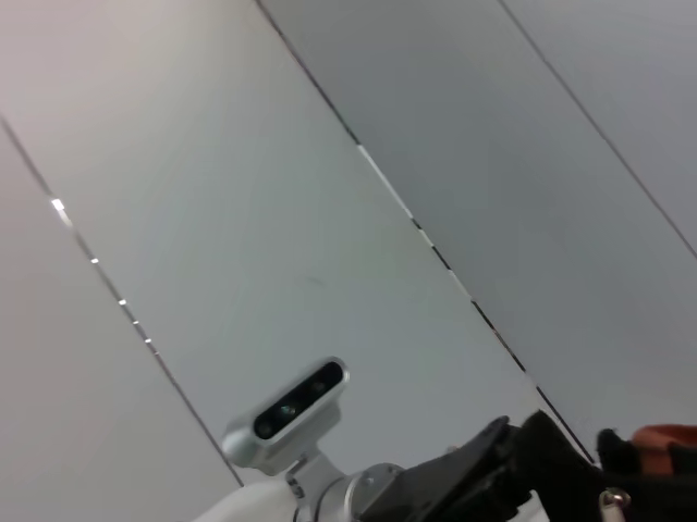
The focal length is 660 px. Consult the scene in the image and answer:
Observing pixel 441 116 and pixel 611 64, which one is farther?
pixel 441 116

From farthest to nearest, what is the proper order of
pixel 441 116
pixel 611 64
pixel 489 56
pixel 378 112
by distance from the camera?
pixel 378 112 > pixel 441 116 > pixel 489 56 > pixel 611 64

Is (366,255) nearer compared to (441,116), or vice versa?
(441,116)

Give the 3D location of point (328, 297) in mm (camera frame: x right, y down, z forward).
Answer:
(-41, 52, 977)

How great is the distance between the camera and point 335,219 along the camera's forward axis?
101.1cm

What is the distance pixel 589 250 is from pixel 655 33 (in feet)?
0.860

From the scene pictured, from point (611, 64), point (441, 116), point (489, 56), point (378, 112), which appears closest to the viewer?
point (611, 64)

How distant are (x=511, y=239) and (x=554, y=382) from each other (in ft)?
0.758

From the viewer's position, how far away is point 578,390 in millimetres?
898

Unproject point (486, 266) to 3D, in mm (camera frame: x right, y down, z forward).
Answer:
(185, 6, 938)

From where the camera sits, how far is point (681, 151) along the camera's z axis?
57.9 centimetres

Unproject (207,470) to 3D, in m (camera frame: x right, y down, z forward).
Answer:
(-0.199, 0.279, 0.890)

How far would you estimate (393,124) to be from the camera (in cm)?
95.7

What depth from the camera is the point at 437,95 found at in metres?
0.836

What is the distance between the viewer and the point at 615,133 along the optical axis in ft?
2.075

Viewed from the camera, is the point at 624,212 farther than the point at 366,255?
No

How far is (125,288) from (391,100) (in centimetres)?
45.8

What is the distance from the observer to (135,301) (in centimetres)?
93.0

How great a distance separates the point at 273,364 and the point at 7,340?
35.5cm

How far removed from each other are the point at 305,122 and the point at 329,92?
0.231ft

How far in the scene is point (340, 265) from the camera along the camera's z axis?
3.259 ft

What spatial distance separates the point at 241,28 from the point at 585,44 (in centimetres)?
62.5

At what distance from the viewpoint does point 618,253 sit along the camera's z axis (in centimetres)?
70.9
